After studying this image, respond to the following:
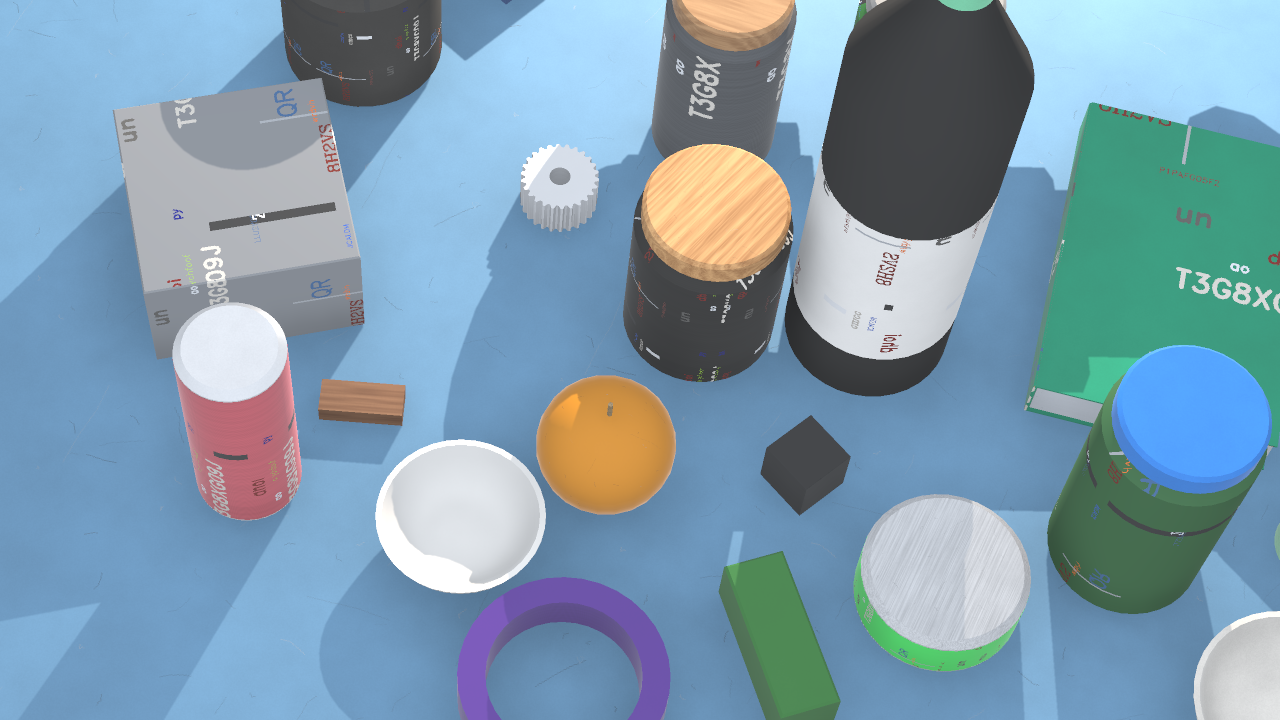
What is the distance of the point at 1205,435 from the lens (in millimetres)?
1153

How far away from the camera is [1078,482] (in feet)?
3.996

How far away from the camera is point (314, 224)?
4.178ft

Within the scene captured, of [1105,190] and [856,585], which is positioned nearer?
[856,585]

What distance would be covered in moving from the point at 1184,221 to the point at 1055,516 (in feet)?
0.654

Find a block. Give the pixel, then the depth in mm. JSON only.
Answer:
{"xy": [362, 402], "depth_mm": 1290}

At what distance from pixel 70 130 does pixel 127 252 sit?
0.086 meters

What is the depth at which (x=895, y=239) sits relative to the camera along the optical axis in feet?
3.904

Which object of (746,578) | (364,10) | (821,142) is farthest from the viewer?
(821,142)

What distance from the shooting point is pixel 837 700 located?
1.203m

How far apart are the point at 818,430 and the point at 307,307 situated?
0.271 m

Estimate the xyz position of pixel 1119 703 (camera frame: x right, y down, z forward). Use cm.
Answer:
(23.9, 17.1, 124.7)

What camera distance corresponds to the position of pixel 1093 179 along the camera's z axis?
1.369m

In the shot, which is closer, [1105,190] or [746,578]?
[746,578]

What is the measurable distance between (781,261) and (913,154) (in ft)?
0.448

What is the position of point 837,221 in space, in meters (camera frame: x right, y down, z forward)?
(0.095, -0.067, 1.207)

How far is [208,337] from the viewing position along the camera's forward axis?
116.2 cm

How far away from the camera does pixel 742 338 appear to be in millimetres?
1284
